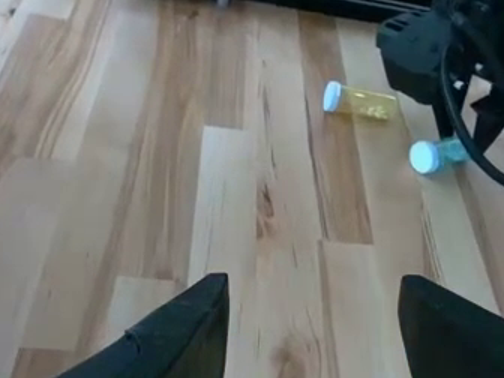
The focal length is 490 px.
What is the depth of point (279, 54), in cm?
47.0
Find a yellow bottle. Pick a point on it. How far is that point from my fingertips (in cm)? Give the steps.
Where the fingertips would meet: pixel (324, 299), depth ~ 11.0 cm
Yellow bottle: pixel (365, 102), depth ~ 43.3 cm
Ahead = object depth - fingertip depth = 43.3 - 11.0 = 32.3 cm
Right of the fingertips ~ 6.6 cm
Down from the fingertips ~ -11.8 cm
Straight-line distance = sqrt(ahead**2 + right**2 + down**2) = sqrt(32.3**2 + 6.6**2 + (-11.8)**2) = 35.0 cm
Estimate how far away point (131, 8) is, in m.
0.465
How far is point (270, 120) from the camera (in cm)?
41.2
